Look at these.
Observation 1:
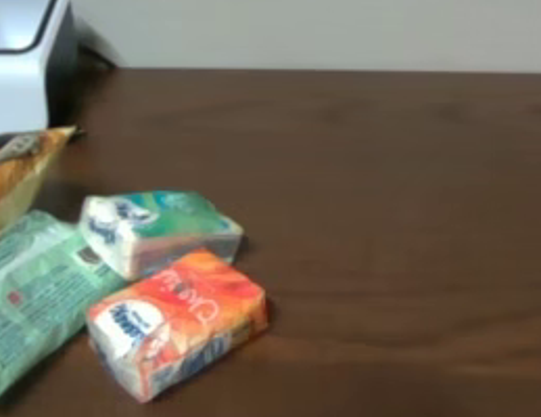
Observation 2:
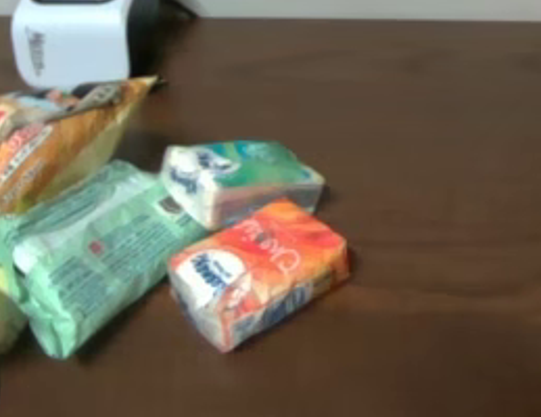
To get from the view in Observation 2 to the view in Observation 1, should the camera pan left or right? right
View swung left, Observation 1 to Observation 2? yes
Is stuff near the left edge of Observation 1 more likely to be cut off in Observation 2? no
